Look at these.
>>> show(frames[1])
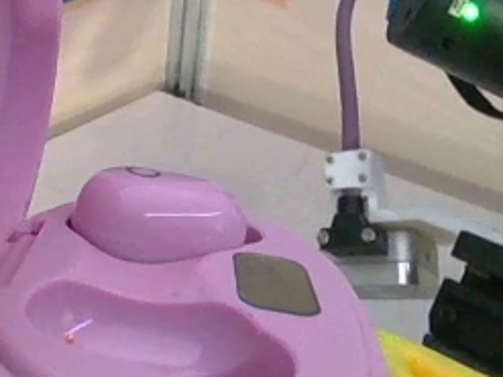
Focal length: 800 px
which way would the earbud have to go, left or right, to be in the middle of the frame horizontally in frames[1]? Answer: Right.
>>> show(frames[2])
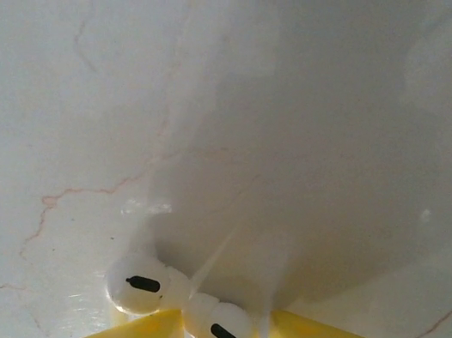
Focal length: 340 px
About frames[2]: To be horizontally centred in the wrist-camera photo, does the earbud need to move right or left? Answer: Right.
